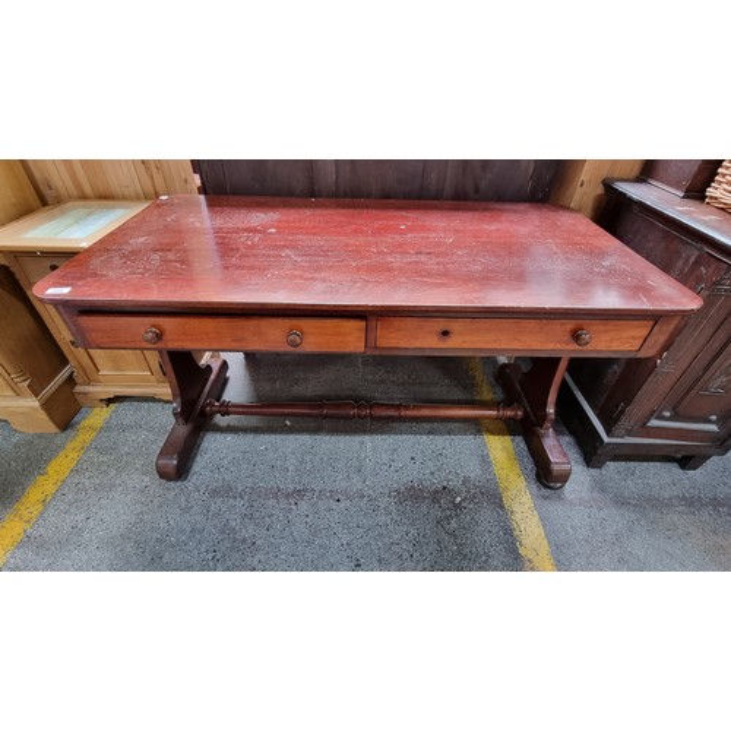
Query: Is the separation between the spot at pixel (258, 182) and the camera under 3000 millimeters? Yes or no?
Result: Yes.
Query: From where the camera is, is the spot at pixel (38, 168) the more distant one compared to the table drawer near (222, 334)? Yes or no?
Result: Yes.
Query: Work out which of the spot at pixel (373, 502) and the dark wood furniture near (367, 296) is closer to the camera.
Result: dark wood furniture near (367, 296)
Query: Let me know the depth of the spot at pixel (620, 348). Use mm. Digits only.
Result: 1028
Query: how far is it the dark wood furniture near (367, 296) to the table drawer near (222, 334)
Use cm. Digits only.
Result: 32.8
